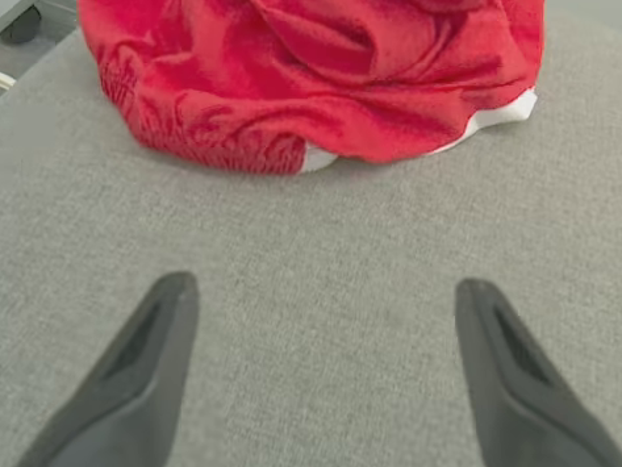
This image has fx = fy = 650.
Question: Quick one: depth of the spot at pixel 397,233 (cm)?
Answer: Estimated at 29.4 centimeters.

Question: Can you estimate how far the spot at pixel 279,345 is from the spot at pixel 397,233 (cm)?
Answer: Roughly 8.1 centimeters.

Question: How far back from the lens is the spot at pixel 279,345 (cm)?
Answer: The camera is 25.1 centimeters from the spot at pixel 279,345.

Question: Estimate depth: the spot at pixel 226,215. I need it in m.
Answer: The spot at pixel 226,215 sits about 0.286 meters away.

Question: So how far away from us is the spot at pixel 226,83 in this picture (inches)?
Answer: I'd estimate 11.6 inches.

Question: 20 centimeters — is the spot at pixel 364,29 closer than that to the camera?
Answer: no

